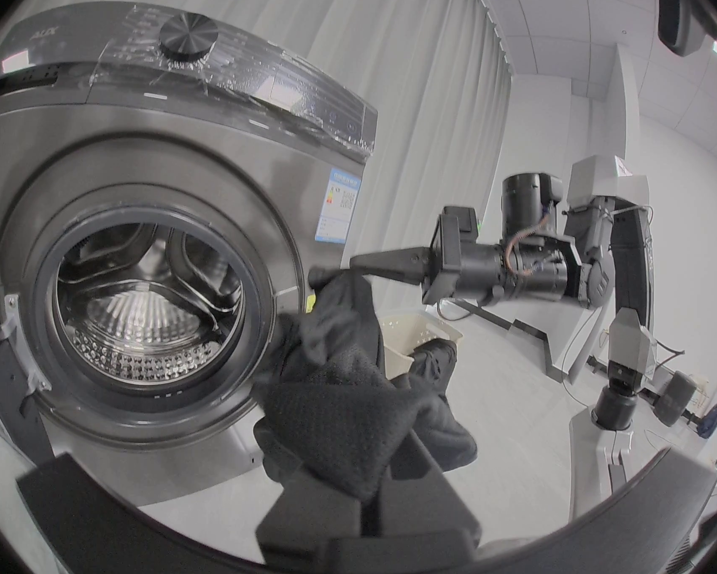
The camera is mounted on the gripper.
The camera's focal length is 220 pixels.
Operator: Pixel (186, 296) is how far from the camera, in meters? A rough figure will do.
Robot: 0.46 m
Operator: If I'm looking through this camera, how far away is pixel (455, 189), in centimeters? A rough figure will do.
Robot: 143 cm
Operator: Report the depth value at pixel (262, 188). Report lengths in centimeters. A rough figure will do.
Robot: 24 cm
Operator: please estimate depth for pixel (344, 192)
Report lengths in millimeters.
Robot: 327 mm
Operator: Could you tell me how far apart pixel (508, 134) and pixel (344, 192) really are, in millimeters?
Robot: 2502 mm
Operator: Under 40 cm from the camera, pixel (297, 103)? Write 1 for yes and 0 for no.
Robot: 1
